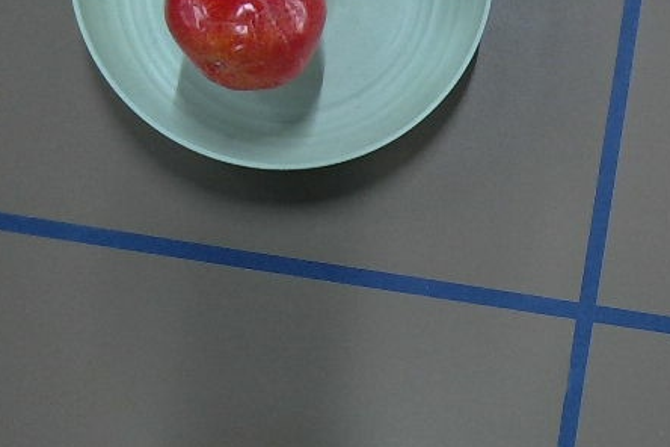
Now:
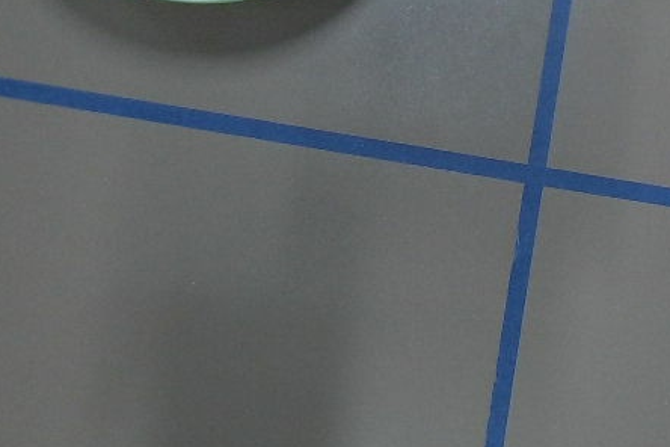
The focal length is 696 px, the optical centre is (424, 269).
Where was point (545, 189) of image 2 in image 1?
[595, 324]
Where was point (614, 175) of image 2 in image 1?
[659, 312]
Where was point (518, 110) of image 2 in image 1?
[570, 253]
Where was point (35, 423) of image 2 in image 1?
out of view
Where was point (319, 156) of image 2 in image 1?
[388, 297]
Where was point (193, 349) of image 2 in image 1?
out of view
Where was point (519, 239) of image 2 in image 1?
[572, 372]
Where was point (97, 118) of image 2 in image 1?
[184, 265]
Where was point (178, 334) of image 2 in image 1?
out of view
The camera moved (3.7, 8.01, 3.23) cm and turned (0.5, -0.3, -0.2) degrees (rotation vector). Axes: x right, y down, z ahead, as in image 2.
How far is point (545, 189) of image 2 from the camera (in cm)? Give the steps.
Match in image 1: (595, 324)
Lens distortion: small
With the camera's turn undone = (595, 324) rotated by (-0.5, 0.3, 0.2) degrees = (599, 331)
Parallax in y = 331 - 189 = 142 px
Pixels from centre = 331 - 269 = 62 px
Depth = (focal length * move down - pixels from centre * move ahead) / parallax = (696 * 8.01 - 62 * 3.23) / 142 = (5574.96 - 200.26) / 142 = 5374.7 / 142 = 37.9 cm
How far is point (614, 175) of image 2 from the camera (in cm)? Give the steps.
Match in image 1: (659, 312)
Lens distortion: small
With the camera's turn undone = (659, 312) rotated by (-0.5, 0.3, 0.2) degrees = (663, 319)
Parallax in y = 319 - 175 = 144 px
Pixels from centre = 319 - 269 = 50 px
Depth = (focal length * move down - pixels from centre * move ahead) / parallax = (696 * 8.01 - 50 * 3.23) / 144 = (5574.96 - 161.5) / 144 = 5413.46 / 144 = 37.6 cm
